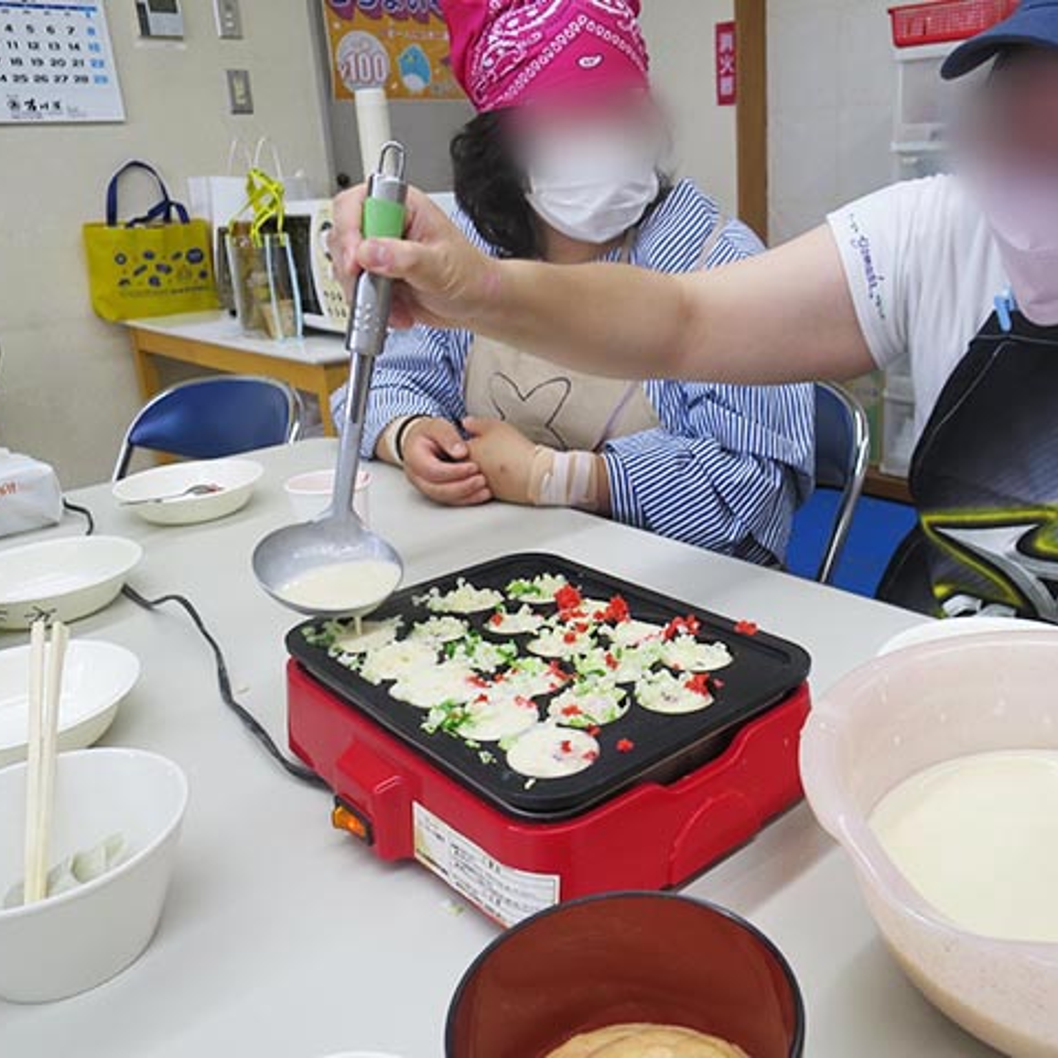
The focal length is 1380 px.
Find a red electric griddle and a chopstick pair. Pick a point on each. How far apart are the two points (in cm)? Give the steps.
Red electric griddle: pixel (569, 818), depth: about 65.5 cm
Chopstick pair: pixel (42, 750), depth: about 69.4 cm
Gap across the image: about 26.9 cm
Depth gap = 69.4 - 65.5 = 3.9 cm
Distance = sqrt(gap across the image^2 + depth gap^2) = sqrt(26.9^2 + 3.9^2) = 27.2 cm
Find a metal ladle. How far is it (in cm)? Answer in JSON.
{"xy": [364, 351], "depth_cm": 88.2}
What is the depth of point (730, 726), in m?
0.721
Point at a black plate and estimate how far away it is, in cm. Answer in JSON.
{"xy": [638, 726], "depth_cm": 72.1}
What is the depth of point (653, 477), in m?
1.223
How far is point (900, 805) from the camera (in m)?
0.662
